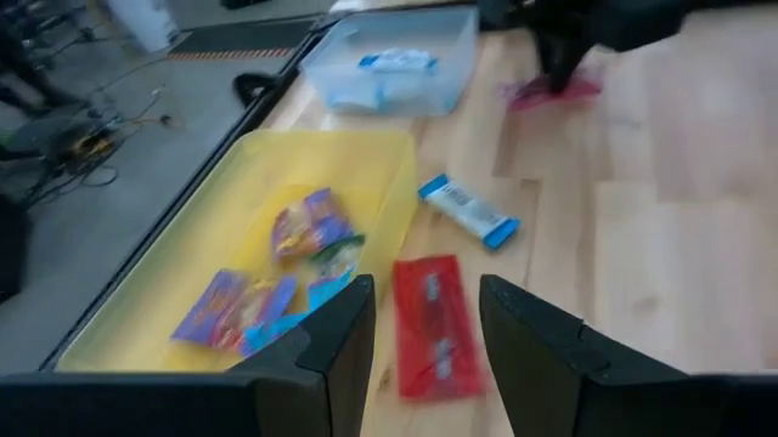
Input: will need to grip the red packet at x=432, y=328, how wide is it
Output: Probably around 5.3 cm.
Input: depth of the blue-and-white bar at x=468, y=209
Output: 33.2 cm from the camera.
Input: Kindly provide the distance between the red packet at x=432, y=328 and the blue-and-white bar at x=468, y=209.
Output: Somewhere around 10.8 cm.
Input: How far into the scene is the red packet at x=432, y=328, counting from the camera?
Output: Approximately 27.6 cm.
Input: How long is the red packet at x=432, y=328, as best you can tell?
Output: Best guess, 10.6 cm.
